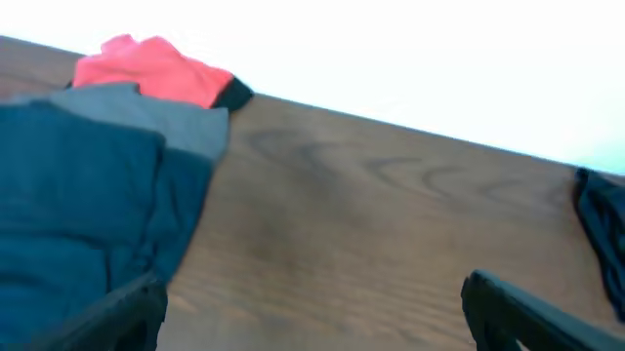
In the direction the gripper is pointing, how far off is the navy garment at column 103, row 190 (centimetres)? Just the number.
25.0

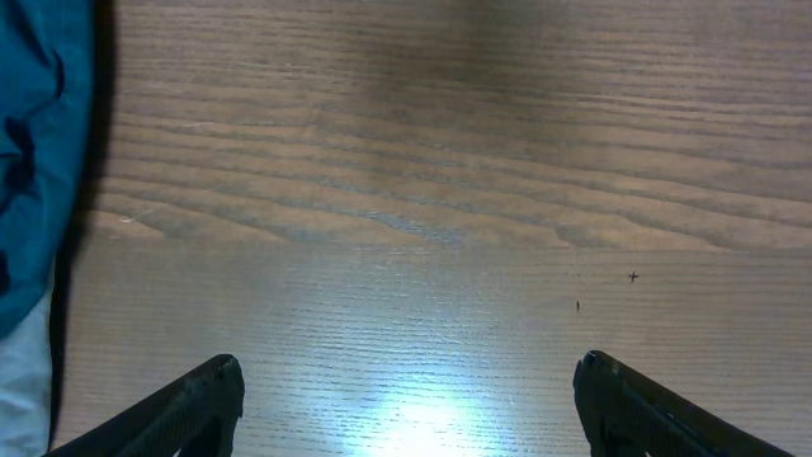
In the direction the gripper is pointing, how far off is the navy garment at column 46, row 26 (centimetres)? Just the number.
17.6

